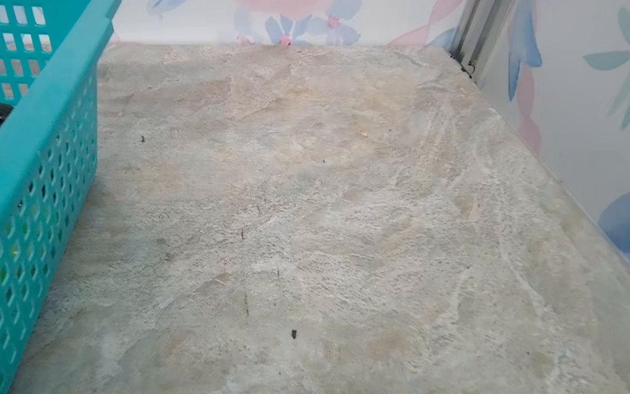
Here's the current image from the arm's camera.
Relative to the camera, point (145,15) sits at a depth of 38.5cm.
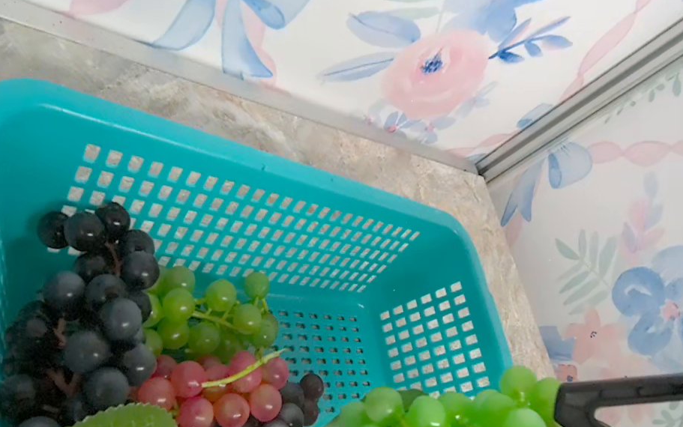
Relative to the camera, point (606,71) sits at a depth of 68.3cm.
